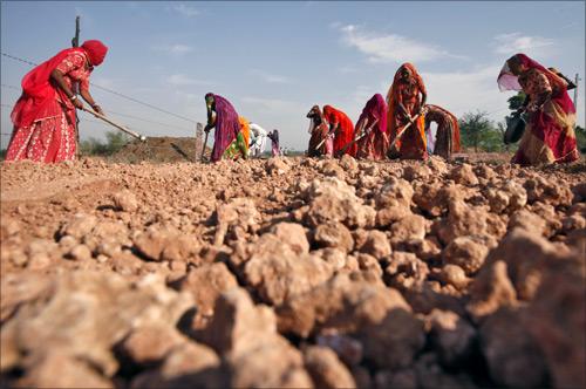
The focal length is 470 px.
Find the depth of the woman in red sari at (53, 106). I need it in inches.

~176.5 inches.

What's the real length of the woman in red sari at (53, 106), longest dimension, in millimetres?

~1254 millimetres.

